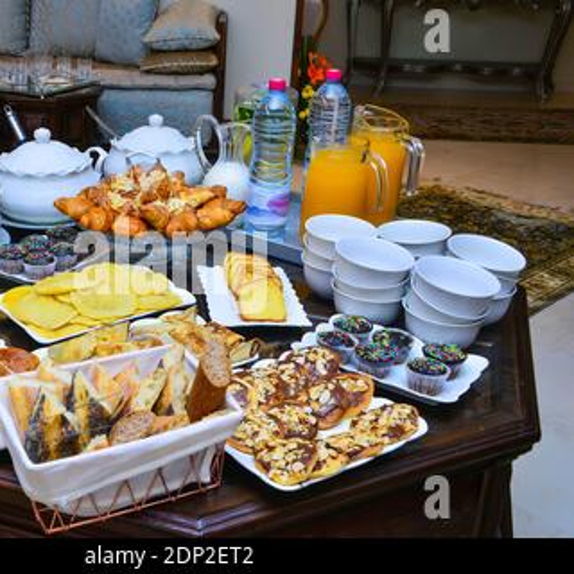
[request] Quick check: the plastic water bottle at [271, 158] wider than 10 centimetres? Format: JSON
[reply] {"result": false}
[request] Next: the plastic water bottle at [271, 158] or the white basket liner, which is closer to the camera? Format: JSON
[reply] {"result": "white basket liner"}
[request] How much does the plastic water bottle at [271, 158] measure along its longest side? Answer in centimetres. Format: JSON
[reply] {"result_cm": 32}
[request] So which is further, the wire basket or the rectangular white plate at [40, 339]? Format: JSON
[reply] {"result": "rectangular white plate"}
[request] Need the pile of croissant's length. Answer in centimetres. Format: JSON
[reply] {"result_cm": 37}
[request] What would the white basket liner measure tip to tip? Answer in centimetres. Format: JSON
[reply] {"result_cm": 31}
